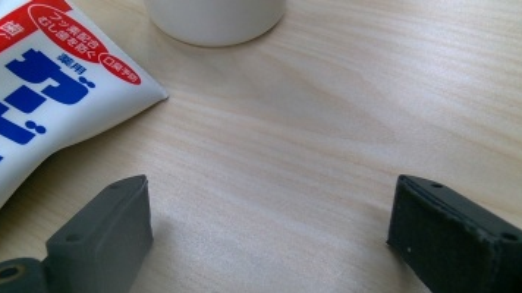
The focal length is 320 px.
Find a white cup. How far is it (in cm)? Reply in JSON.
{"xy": [204, 22], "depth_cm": 13.3}
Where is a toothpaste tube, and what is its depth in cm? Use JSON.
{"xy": [41, 84], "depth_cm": 9.7}
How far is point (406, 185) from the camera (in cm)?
8.2
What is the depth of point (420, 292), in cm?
9.7
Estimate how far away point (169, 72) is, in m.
0.141
